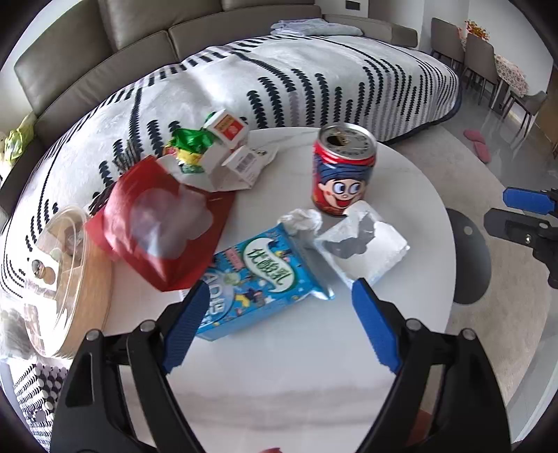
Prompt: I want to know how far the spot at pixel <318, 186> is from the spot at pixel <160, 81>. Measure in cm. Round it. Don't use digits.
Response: Seventy centimetres

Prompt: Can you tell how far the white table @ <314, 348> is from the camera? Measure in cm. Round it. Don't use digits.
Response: Seventeen centimetres

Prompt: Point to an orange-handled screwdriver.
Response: Can't see any orange-handled screwdriver

